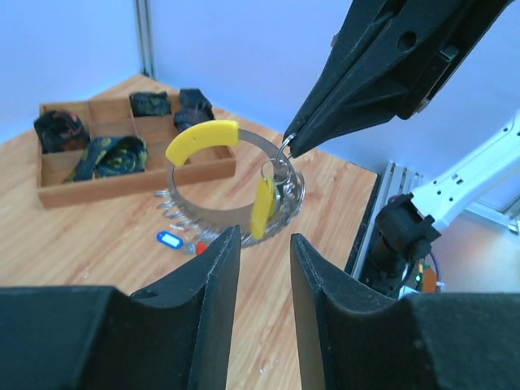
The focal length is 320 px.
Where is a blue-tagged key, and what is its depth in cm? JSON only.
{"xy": [168, 239], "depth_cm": 53.8}
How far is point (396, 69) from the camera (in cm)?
18.4
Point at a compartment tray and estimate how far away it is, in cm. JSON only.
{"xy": [122, 188], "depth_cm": 57.3}
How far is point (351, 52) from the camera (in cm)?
16.5
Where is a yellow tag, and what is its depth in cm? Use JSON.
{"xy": [262, 207], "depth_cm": 18.9}
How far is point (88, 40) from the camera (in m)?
0.727
